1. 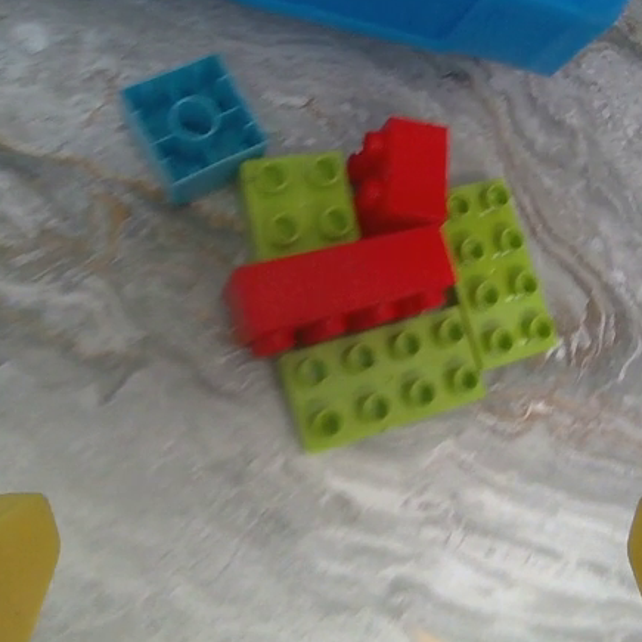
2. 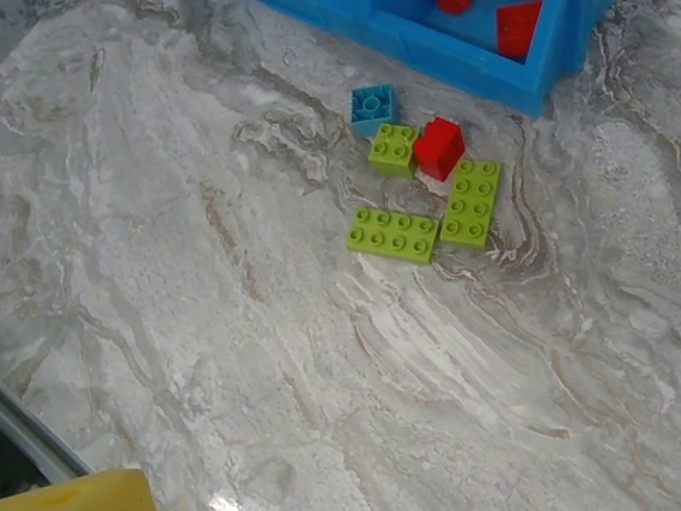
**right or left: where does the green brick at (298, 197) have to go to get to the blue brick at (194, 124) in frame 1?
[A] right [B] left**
[B] left

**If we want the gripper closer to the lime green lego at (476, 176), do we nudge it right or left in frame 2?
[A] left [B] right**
[B] right

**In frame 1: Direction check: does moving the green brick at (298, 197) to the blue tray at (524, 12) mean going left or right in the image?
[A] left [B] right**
[B] right

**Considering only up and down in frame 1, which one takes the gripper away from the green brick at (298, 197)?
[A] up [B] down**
[B] down

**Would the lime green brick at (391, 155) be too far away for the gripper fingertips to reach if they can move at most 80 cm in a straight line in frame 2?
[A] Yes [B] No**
[B] No

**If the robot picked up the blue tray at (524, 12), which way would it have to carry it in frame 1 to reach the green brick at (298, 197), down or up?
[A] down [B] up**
[A] down

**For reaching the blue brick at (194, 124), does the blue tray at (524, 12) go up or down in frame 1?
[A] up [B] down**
[B] down

